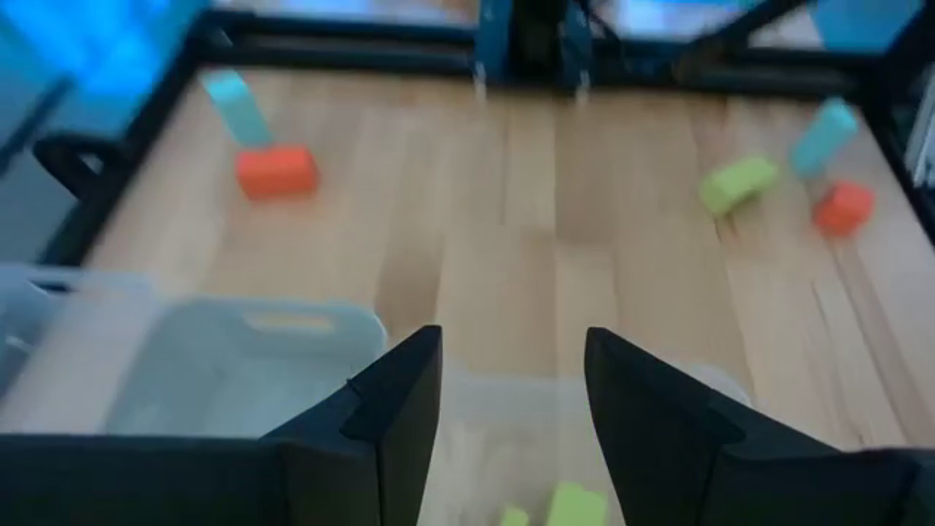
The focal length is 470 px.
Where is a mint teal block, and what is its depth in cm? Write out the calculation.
Location: (833, 130)
Endpoints: (810, 128), (836, 152)
Size in pixels = sqrt((836 - 810)^2 + (152 - 128)^2) = 35 px
Physical size: about 3.0 cm
Depth = focal length * physical size / size in pixels = 470 * 3.0 / 35 = 40.3 cm
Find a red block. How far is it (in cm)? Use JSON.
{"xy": [845, 206], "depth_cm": 39.4}
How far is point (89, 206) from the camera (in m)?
0.39
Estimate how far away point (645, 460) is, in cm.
7.6
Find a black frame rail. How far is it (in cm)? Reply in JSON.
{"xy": [541, 44], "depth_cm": 46.9}
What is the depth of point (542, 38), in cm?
46.6
